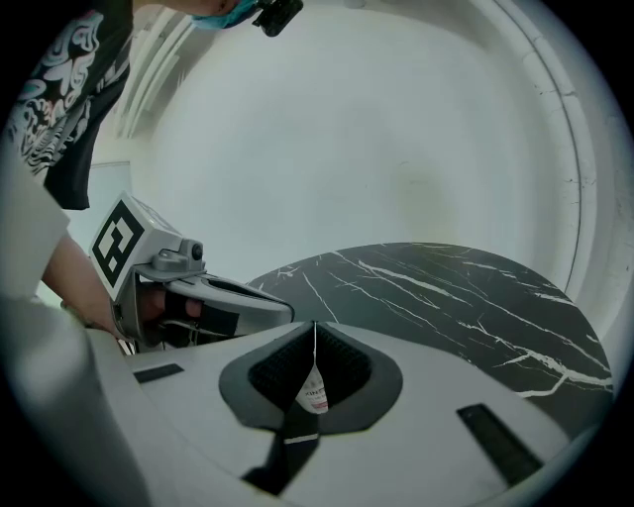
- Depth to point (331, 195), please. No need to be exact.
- 57 centimetres
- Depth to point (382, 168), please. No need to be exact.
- 47 centimetres
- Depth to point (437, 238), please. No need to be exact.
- 46 centimetres
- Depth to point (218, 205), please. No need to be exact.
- 79 centimetres
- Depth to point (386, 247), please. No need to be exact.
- 51 centimetres
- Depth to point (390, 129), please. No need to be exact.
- 41 centimetres
